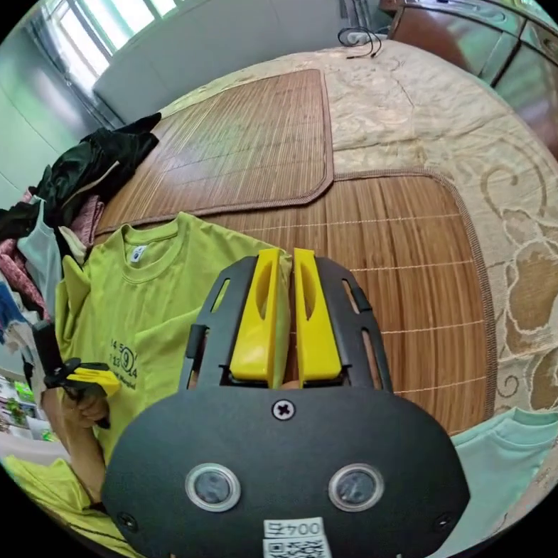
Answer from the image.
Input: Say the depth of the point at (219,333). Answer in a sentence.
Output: The depth of the point at (219,333) is 0.075 m.
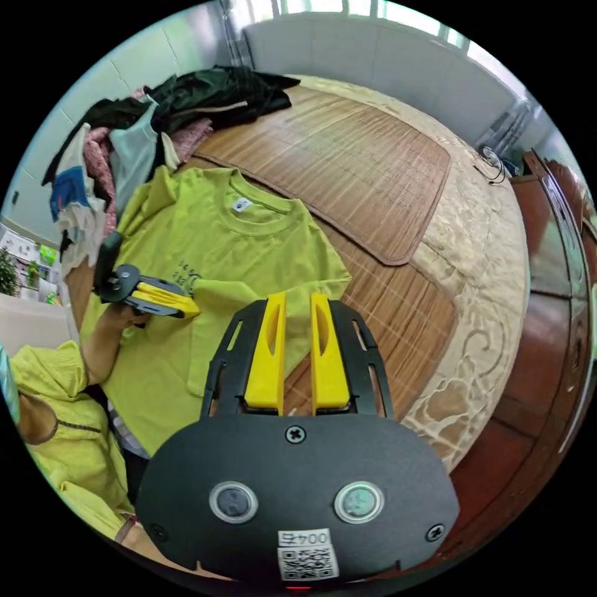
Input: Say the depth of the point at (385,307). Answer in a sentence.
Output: The depth of the point at (385,307) is 0.316 m.
